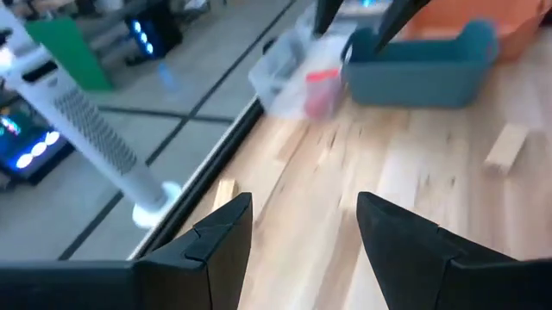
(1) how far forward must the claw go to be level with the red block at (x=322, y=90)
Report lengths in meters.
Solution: 0.340 meters
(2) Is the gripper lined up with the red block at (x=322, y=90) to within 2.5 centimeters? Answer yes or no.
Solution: no
